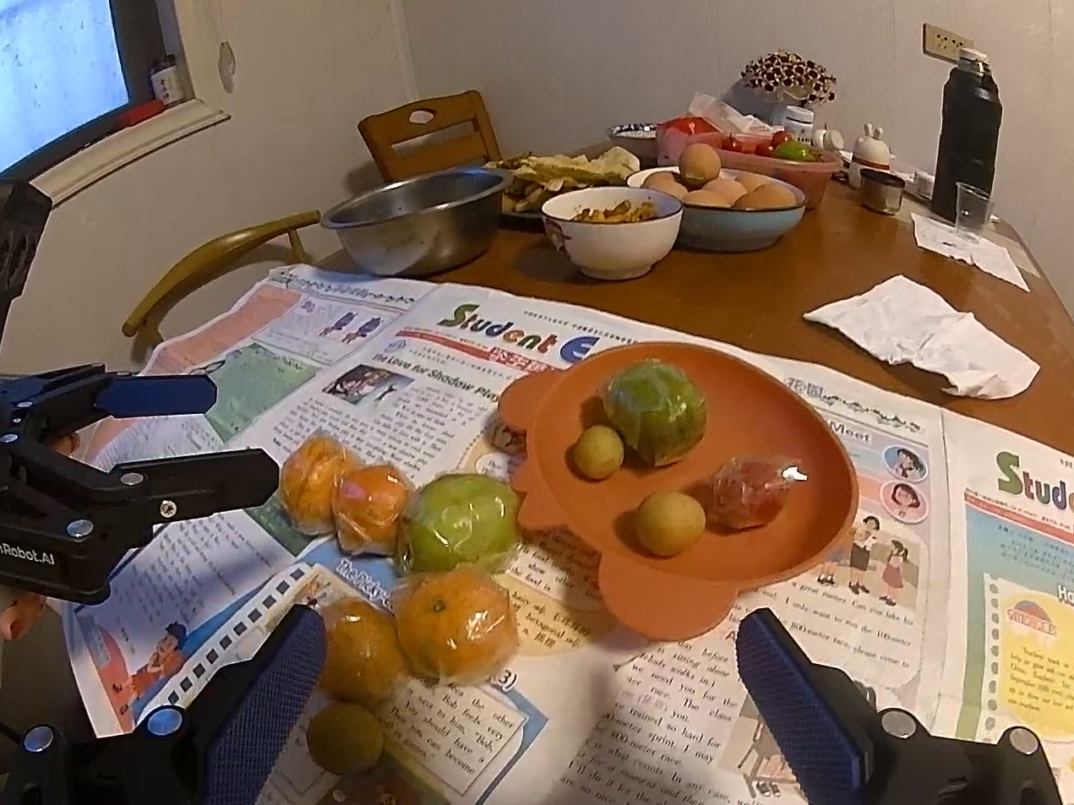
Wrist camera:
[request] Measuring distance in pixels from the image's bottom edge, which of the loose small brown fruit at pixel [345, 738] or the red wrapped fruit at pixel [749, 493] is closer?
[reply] the loose small brown fruit
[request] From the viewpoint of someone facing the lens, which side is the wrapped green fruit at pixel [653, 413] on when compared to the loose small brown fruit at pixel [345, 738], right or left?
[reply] left
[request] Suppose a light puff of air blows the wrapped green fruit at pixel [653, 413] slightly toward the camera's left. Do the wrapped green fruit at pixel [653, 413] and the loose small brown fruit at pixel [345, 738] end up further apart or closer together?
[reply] closer together
